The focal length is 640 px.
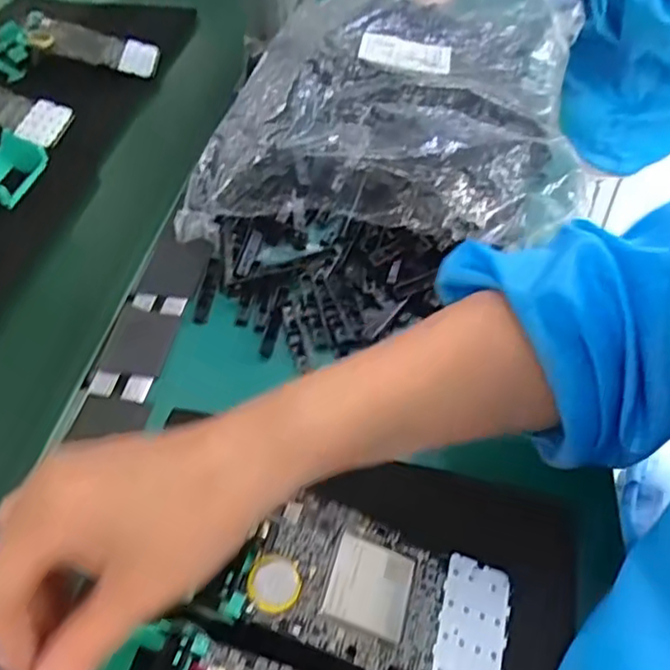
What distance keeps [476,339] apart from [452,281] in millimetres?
61

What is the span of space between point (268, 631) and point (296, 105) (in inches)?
16.22

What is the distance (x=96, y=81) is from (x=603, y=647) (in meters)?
0.686

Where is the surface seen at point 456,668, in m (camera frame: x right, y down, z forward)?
(0.057, 0.156, 0.301)

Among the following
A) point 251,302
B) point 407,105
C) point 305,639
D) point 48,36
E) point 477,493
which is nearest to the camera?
point 305,639

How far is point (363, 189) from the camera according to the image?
50.4 centimetres

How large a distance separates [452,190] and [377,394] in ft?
0.868

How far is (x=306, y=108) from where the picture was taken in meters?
0.533

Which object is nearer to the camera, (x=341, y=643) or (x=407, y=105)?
(x=341, y=643)

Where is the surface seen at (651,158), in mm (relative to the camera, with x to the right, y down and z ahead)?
(514, -287, 1058)

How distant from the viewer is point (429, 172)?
1.598 feet

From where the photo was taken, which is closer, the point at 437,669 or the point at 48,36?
the point at 437,669

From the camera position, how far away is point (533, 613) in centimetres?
38.2

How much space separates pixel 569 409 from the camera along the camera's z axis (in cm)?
30.6

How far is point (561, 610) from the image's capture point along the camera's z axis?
380 millimetres

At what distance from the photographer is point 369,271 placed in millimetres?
481

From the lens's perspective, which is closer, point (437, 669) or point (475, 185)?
point (437, 669)

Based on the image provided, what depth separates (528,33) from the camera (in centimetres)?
56.5

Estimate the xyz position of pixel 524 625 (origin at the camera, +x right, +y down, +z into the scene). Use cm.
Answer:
(11.2, 17.1, 38.1)

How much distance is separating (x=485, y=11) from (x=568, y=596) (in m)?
0.489

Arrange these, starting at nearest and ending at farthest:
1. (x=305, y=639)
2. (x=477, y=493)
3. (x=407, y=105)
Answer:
(x=305, y=639) < (x=477, y=493) < (x=407, y=105)

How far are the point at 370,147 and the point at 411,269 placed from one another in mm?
100

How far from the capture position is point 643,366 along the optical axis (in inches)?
11.58
